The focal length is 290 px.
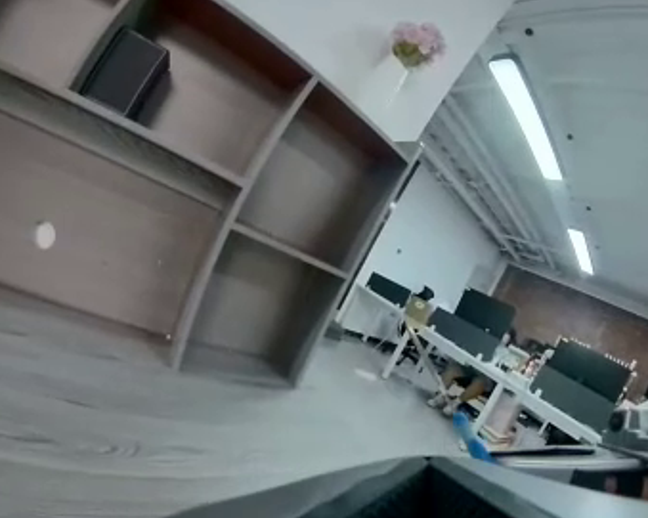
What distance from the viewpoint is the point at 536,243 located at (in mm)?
3251

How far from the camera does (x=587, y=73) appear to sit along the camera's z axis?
1.068 meters

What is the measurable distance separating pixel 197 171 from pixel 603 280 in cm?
479.2

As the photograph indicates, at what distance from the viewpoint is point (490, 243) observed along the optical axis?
13.066 ft

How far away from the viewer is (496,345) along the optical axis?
171.6 centimetres

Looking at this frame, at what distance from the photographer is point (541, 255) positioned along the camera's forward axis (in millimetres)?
3451

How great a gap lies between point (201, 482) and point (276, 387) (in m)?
0.239

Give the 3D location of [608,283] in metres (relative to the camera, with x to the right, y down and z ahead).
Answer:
(3.987, 0.168, 2.803)

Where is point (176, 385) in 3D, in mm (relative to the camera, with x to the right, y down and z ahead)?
(-207, 158, 372)

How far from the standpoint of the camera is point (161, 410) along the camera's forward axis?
0.314 m

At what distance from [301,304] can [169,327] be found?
0.771 ft

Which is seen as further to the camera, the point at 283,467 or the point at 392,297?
the point at 392,297

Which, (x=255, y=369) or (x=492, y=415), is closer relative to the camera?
(x=255, y=369)

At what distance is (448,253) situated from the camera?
3685 millimetres

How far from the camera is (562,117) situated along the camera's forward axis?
4.828 ft

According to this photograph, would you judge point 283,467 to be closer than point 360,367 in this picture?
Yes

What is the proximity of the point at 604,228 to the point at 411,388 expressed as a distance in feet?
8.857

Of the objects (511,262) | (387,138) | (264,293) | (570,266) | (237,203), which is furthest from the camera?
(511,262)

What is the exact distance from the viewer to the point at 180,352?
403mm

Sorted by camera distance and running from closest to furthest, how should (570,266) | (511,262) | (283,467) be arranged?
1. (283,467)
2. (570,266)
3. (511,262)

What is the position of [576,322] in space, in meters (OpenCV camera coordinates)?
(3.555, 0.789, 2.996)

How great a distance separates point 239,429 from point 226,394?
2.84 inches

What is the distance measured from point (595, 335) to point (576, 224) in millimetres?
1842
